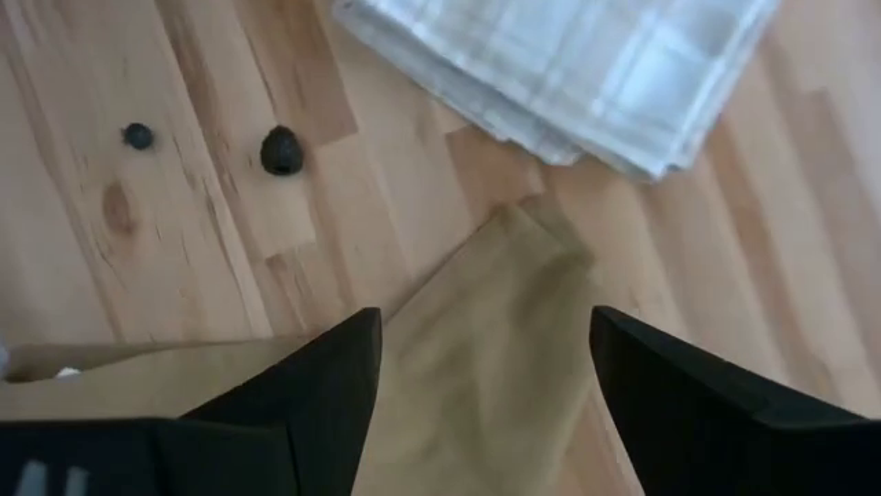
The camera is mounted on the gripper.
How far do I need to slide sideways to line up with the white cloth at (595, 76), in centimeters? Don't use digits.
Six centimetres right.
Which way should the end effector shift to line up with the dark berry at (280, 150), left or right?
Left.
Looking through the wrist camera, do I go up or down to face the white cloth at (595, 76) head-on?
Up.
